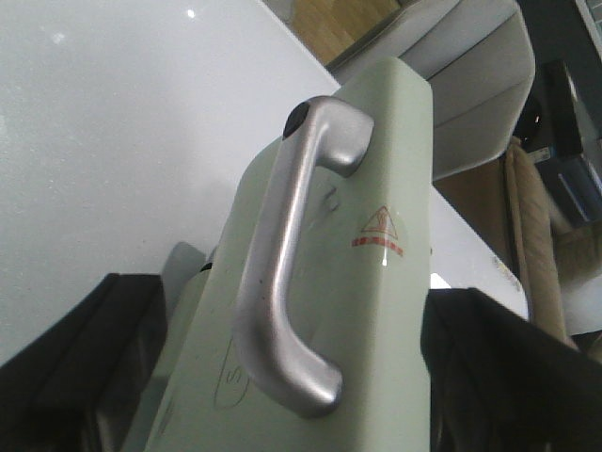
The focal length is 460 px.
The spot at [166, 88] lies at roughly 442 mm from the camera.
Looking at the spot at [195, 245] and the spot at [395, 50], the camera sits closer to the spot at [195, 245].
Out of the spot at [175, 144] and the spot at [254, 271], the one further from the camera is the spot at [175, 144].
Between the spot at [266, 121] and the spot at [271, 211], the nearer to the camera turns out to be the spot at [271, 211].
